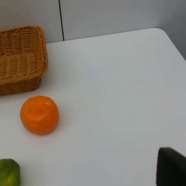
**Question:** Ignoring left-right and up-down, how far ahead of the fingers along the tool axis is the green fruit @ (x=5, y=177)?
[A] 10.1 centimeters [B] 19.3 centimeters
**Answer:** B

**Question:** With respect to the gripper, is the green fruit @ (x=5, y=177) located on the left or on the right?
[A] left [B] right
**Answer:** A

